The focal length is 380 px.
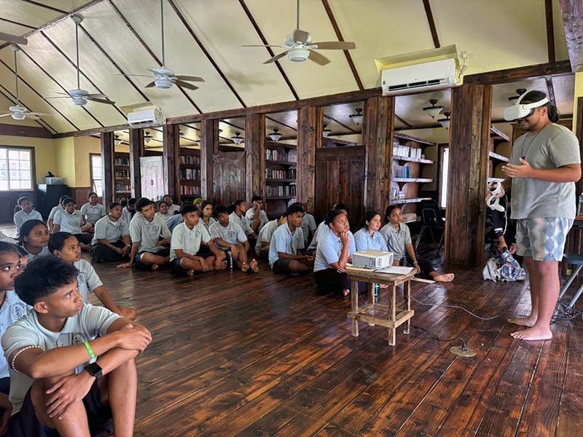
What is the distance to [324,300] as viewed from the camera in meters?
3.81

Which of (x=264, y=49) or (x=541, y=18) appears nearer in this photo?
(x=541, y=18)

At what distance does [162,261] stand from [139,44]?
4.49m

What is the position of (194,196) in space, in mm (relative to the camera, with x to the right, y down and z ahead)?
(-2477, -566, 9664)

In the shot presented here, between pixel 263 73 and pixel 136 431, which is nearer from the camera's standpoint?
pixel 136 431

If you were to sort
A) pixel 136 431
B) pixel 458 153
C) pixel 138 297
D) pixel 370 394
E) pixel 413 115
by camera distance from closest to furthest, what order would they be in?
pixel 136 431, pixel 370 394, pixel 138 297, pixel 458 153, pixel 413 115

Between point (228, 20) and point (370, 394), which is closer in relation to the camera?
point (370, 394)

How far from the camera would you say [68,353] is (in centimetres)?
139

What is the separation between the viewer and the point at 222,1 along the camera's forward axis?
5723 millimetres

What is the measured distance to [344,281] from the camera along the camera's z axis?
389 cm

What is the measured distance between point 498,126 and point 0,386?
32.2 ft

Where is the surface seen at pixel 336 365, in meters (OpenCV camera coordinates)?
(0.29, 0.94, 2.44)

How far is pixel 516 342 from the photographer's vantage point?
276 centimetres

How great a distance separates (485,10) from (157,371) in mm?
5069

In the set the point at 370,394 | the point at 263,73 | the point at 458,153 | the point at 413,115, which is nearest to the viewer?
the point at 370,394

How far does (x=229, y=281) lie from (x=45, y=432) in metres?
3.24

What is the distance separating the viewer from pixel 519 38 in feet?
15.1

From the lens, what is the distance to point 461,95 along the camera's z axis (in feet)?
17.5

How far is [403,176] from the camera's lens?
25.0ft

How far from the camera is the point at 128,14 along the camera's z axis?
6684 mm

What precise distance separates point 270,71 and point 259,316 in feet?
15.5

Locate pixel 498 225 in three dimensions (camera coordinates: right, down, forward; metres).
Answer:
(2.47, 0.08, 4.52)

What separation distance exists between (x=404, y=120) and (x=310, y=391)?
8.12 m
